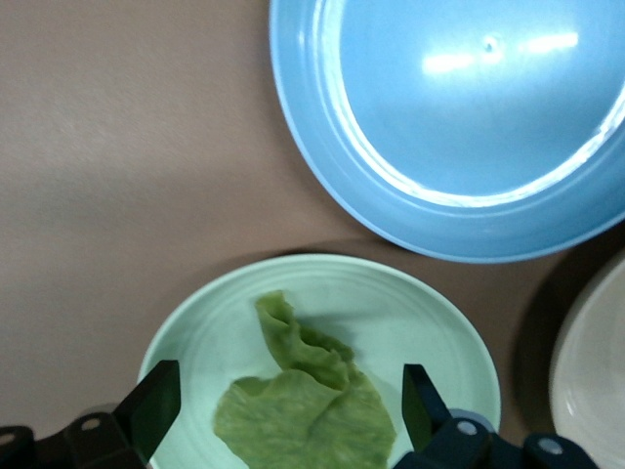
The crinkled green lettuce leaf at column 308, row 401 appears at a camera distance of 21 cm.
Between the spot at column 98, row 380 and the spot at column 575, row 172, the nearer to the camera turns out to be the spot at column 575, row 172.
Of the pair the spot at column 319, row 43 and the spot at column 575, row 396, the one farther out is the spot at column 575, row 396.
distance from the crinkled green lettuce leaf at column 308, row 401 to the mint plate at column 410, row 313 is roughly 8 cm
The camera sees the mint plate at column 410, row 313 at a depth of 20 cm.
